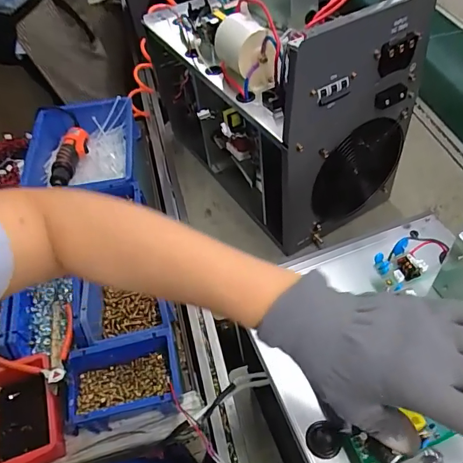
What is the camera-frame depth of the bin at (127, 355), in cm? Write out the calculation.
Edge pixels: (66, 393), (179, 365)
Physical span across the view ≈ 15.9 cm
Apparent span = √((179 - 66)² + (393 - 365)²) = 116 px
Focal length ≈ 410 px
Depth = focal length · physical span / apparent span = 410 · 15.9 / 116 = 56.2 cm
